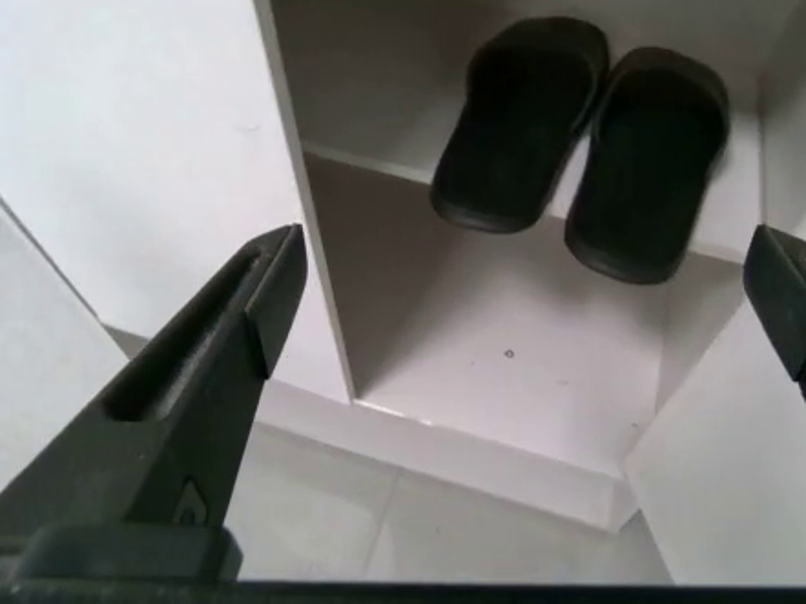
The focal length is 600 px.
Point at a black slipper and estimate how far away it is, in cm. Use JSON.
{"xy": [538, 68], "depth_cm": 41.6}
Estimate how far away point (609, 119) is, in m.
0.391
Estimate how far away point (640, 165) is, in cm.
37.4
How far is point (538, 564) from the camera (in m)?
0.588
